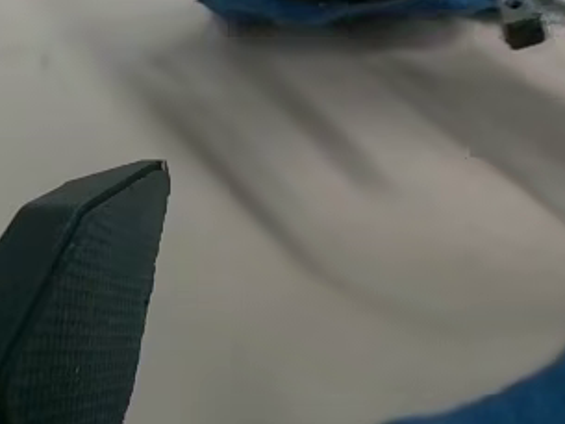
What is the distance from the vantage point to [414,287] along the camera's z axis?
0.703 feet

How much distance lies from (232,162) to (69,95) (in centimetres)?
7.1

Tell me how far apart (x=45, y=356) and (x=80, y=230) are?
14mm

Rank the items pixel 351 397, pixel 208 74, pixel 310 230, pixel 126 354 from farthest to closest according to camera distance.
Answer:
pixel 208 74 > pixel 310 230 > pixel 351 397 > pixel 126 354

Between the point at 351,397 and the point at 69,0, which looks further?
the point at 69,0

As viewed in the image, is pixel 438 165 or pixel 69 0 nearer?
pixel 438 165

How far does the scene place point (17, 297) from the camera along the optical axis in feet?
0.224

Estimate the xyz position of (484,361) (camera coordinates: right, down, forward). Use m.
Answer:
(0.055, 0.040, 0.196)

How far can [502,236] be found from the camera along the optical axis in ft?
0.771

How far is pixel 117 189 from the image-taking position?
8.9 cm

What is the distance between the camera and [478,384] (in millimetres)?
190

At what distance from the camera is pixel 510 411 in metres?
0.175

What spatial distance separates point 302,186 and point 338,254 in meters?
0.033

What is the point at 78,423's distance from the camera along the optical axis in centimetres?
7.6

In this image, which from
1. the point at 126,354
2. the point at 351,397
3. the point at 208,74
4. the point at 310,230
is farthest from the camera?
the point at 208,74

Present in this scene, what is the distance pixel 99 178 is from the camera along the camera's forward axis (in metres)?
0.094

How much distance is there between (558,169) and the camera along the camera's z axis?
0.264 m

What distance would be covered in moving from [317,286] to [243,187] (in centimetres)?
4.7

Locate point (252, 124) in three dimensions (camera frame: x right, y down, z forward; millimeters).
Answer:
(-10, -32, 269)

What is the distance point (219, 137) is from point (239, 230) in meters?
0.048

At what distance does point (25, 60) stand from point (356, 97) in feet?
0.432

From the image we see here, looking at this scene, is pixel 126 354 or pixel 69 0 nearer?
pixel 126 354

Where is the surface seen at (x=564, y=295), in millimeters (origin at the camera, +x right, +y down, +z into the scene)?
(86, 26, 217)
